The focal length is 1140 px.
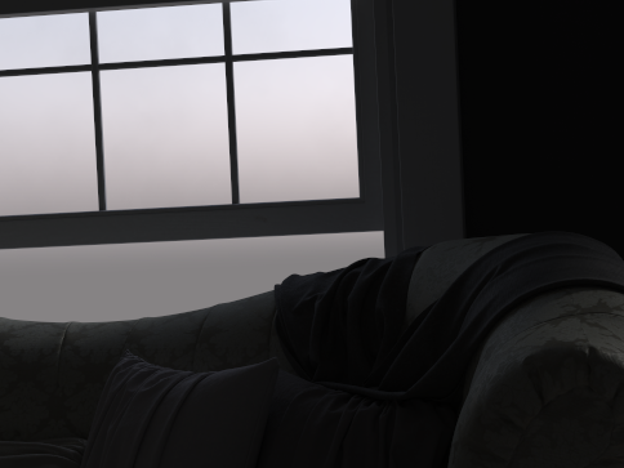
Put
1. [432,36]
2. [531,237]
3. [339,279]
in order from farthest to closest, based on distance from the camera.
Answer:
[432,36] > [339,279] > [531,237]

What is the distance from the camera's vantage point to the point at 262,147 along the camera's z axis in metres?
3.58

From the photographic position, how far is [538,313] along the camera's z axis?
206 cm

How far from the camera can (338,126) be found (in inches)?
139

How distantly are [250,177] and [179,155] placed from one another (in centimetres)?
24

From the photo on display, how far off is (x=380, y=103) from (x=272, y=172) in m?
0.41

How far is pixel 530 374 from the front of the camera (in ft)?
5.89

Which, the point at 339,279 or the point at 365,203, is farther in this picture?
the point at 365,203

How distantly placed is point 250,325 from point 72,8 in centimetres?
128

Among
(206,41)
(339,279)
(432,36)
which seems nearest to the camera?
(339,279)

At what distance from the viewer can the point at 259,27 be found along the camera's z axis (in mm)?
3586

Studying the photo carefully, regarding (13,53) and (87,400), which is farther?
(13,53)

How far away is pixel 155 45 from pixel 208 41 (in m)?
0.17

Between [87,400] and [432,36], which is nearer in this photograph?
[87,400]

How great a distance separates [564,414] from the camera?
1.78m

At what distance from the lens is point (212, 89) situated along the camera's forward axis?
11.9 feet

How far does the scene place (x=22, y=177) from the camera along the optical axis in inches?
147

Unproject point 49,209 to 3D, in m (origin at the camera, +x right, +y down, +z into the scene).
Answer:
(-0.82, -0.07, 3.71)

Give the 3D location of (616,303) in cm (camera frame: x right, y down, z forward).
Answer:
(55, 13, 202)

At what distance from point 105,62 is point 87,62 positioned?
0.06 meters

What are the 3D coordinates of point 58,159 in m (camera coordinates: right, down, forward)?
(-0.79, -0.23, 3.71)

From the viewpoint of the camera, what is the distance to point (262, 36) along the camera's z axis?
141 inches

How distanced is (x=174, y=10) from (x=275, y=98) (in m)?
0.42
